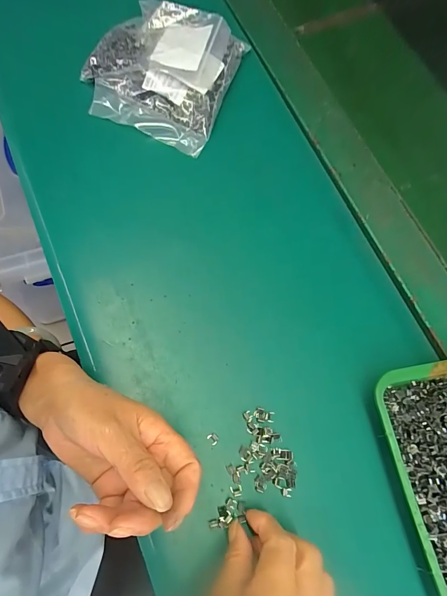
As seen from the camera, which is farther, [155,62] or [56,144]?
[56,144]

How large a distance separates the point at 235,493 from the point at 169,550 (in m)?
0.065

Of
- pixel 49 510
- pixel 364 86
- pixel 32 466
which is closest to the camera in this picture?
pixel 32 466

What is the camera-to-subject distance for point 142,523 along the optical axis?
0.173m

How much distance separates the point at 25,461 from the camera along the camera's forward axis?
22.4 cm

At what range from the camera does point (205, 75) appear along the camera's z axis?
0.369m

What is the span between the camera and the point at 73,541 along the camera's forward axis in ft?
1.044

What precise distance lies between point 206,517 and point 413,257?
30.3 centimetres

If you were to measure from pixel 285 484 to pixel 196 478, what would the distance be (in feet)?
0.288

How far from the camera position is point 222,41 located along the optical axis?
39.2cm

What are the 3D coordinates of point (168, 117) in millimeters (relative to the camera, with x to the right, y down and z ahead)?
(-63, -184, 370)

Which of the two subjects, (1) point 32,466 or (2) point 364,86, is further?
(2) point 364,86

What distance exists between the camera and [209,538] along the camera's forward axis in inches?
8.81

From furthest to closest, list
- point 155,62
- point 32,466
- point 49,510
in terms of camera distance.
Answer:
point 155,62, point 49,510, point 32,466

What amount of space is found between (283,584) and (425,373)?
7.75 inches

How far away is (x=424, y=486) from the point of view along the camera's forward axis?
0.249m

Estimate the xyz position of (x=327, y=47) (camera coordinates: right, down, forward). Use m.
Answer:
(0.121, -0.301, 0.473)

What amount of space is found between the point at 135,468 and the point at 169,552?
9.6 cm

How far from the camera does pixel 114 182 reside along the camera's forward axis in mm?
473

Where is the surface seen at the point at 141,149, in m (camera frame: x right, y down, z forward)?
(-0.099, -0.165, 0.394)

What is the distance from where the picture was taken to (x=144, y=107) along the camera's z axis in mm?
370

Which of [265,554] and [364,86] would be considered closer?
[265,554]

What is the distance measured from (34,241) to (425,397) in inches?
28.23
